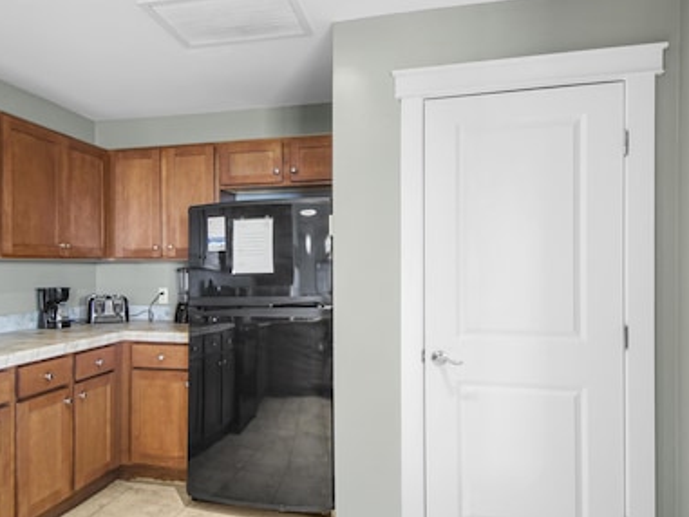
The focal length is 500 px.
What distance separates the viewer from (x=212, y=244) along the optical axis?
105 inches

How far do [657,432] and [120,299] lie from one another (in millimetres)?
3230

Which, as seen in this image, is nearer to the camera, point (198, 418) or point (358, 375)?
point (358, 375)

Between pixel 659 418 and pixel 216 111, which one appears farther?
pixel 216 111

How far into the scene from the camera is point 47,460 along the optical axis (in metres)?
2.45

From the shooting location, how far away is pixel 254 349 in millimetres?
2584

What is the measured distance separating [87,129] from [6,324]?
1.51 meters

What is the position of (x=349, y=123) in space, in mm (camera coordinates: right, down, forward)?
(17, -601, 2232)

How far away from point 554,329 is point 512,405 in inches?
13.9

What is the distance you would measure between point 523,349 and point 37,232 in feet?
8.76

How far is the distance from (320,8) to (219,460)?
89.9 inches

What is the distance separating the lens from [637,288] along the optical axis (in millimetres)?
2016

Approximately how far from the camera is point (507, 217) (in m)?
2.11

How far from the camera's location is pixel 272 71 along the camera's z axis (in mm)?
2766

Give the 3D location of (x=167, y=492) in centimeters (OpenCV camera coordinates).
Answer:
(-106, 140, 294)

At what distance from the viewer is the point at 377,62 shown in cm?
220

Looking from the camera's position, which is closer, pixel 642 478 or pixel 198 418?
pixel 642 478

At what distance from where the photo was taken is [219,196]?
3.37 meters

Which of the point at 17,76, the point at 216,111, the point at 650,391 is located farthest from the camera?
the point at 216,111

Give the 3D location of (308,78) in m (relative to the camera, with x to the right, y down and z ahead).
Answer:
(-0.22, -1.05, 2.91)

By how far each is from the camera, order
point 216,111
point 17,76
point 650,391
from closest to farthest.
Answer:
point 650,391
point 17,76
point 216,111

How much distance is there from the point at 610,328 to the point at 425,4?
1.50m

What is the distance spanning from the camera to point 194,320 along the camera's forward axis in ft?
8.90
